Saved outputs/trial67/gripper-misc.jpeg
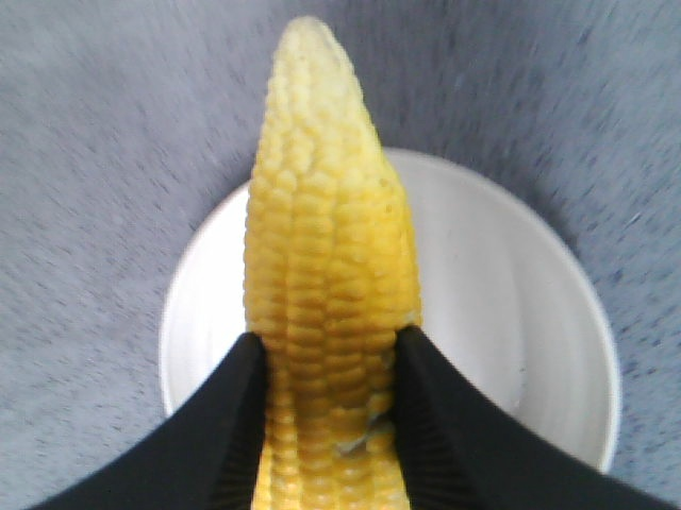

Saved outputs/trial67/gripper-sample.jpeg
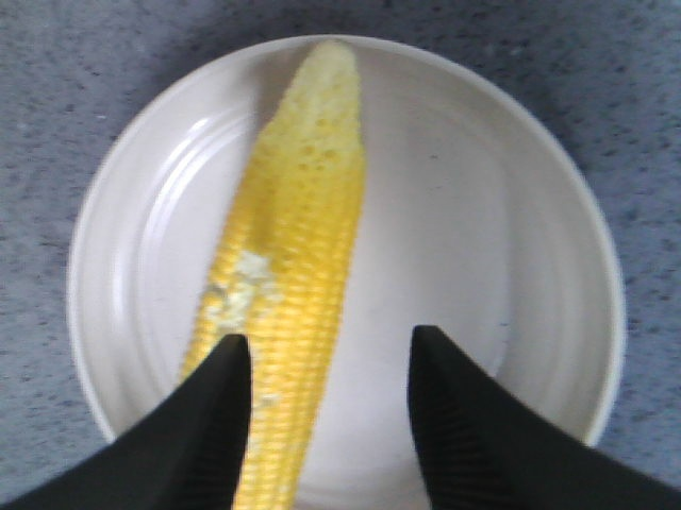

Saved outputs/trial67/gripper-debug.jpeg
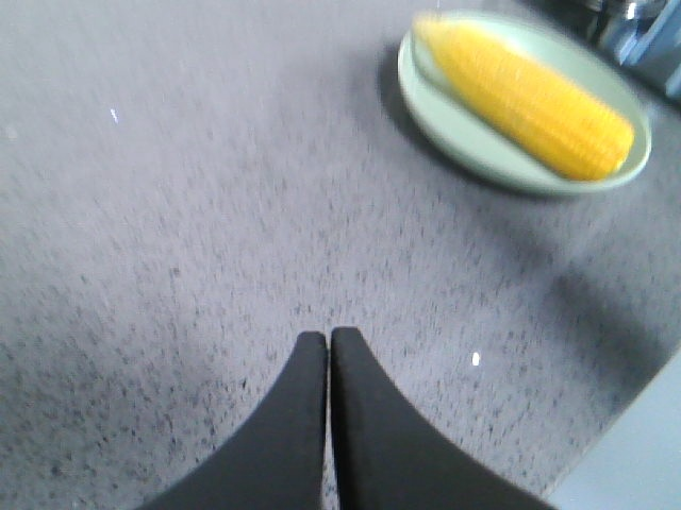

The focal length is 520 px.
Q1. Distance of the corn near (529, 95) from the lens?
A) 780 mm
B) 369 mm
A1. B

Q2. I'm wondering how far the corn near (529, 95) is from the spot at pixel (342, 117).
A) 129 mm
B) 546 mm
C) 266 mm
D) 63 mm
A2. A

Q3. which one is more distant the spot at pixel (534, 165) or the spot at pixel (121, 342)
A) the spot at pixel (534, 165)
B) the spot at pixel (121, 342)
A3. A

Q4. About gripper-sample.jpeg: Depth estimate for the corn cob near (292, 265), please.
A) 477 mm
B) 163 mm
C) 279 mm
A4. B

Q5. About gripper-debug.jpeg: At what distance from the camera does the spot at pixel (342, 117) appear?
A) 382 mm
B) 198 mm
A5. A

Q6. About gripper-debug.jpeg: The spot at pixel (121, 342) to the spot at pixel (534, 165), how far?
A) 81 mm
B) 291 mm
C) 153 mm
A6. B

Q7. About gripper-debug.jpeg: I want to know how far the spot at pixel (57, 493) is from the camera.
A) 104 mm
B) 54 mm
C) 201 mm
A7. C

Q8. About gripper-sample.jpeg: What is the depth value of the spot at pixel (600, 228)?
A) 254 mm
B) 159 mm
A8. B

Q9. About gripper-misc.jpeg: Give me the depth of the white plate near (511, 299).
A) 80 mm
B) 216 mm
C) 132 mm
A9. B

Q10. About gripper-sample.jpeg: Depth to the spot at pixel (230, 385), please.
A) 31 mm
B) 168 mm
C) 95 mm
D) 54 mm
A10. C

